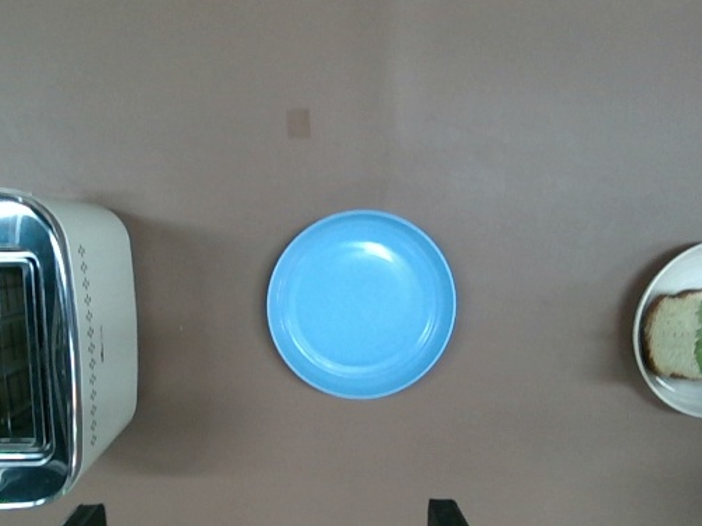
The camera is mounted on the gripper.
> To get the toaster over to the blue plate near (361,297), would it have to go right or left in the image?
Right
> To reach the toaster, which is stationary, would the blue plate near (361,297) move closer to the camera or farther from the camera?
Closer
